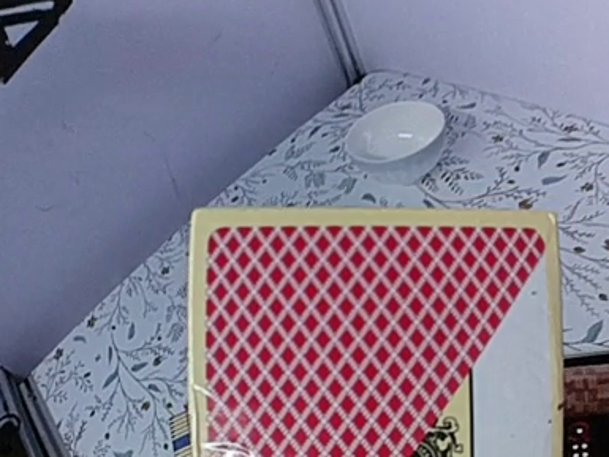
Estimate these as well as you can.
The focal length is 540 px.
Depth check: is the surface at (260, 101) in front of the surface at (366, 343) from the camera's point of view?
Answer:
nope
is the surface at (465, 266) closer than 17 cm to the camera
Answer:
yep
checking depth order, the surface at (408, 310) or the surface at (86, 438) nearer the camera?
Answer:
the surface at (408, 310)
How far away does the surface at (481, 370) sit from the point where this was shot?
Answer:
8.3 cm
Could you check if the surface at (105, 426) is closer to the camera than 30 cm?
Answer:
nope
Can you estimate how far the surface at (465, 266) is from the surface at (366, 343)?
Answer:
2.1 cm
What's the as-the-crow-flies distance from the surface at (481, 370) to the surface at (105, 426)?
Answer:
55.6 cm
